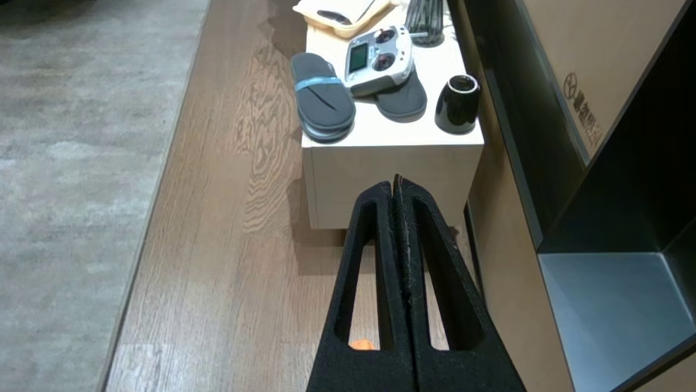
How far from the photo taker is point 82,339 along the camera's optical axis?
1.131 meters

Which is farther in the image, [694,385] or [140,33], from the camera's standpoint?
[140,33]

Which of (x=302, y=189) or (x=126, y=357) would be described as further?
(x=302, y=189)

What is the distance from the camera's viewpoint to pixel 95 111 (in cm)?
163.2

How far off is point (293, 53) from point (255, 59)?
5.79 inches

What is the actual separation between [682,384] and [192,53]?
1.816m

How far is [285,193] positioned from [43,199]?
71.1 cm

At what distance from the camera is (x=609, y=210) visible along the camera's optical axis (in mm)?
782

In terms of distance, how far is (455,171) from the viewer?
3.507 feet

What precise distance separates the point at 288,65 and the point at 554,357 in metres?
1.397

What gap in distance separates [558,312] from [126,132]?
4.590 ft

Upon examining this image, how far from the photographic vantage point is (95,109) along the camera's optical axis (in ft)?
5.371

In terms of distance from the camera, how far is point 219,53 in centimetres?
184.6

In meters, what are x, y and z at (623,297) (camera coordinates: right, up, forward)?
(0.475, -0.175, 0.808)

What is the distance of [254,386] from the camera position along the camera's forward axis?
1072mm

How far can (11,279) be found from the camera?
123.0 cm

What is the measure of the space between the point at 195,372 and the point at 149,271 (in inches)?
12.52

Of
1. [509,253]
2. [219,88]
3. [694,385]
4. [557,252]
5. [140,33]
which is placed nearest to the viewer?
[694,385]

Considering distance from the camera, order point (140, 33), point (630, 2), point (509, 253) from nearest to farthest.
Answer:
point (630, 2), point (509, 253), point (140, 33)

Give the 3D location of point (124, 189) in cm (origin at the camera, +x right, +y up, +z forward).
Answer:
(-67.3, 1.8, 142.0)

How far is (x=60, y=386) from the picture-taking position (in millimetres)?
1059

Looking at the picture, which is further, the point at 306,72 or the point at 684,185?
the point at 306,72

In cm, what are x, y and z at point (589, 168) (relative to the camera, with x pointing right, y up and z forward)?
(35.7, 4.2, 70.5)
